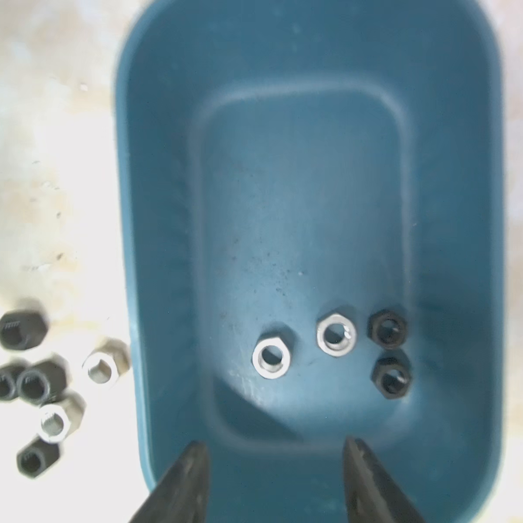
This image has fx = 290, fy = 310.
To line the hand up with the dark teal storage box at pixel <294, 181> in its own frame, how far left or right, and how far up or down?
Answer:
Move the gripper 9 millimeters to the right and 56 millimeters up.
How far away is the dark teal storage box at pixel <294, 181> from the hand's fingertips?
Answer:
I'd put it at 143 millimeters.
